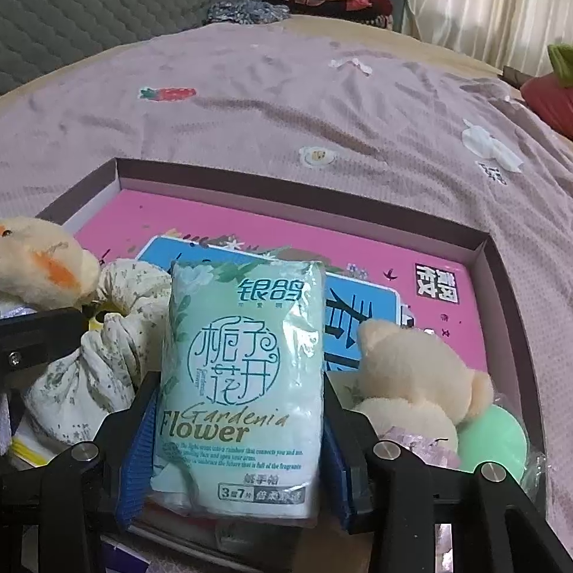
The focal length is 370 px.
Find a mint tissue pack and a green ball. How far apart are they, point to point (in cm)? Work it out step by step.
Mint tissue pack: at (239, 413), depth ≈ 8.8 cm
Green ball: at (490, 438), depth ≈ 10.4 cm
Gap in the image plane ≈ 9.6 cm
Depth gap = 10.4 − 8.8 = 1.6 cm
Total distance = √(gap in the image plane² + depth gap²) = √(9.6² + 1.6²) = 9.7 cm
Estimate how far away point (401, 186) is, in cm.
28.7
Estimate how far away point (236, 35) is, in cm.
65.9
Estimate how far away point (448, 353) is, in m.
0.118
